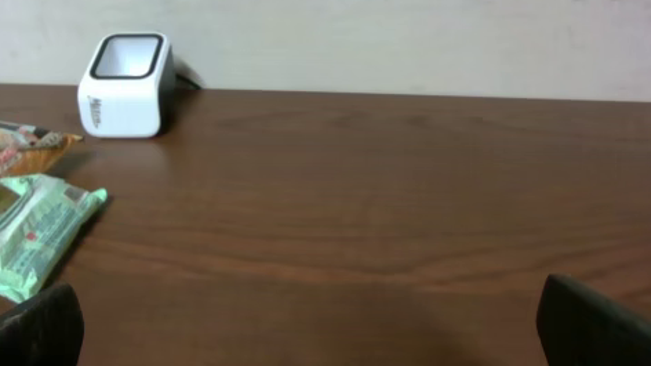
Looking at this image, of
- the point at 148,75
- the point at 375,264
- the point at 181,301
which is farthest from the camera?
the point at 148,75

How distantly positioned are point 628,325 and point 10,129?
0.46 metres

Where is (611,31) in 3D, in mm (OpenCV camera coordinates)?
(348, -185, 549)

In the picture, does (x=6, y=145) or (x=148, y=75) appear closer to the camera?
(x=6, y=145)

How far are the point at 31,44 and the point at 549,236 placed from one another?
66.0cm

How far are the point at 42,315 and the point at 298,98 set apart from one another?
524 millimetres

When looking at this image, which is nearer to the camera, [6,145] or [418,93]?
[6,145]

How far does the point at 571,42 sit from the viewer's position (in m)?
0.56

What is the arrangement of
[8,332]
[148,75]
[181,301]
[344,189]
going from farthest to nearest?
[148,75] > [344,189] > [181,301] > [8,332]

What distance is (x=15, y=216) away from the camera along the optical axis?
12.24 inches

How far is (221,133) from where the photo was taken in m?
0.50

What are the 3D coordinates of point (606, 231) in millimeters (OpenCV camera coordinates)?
(227, 38, 374)

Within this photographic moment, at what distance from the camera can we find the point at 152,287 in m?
0.31

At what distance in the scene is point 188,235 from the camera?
359mm

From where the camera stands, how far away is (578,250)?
1.163 ft

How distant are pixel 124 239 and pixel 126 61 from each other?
0.24 meters

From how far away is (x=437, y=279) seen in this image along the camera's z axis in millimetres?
326

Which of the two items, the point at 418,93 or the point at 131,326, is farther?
the point at 418,93

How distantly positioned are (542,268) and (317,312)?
0.17 metres

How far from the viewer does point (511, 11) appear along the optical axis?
53.9 centimetres

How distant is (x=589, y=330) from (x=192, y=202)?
1.165 feet

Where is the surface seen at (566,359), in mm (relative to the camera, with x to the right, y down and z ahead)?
(46, 34, 90)

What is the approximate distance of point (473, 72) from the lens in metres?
0.58
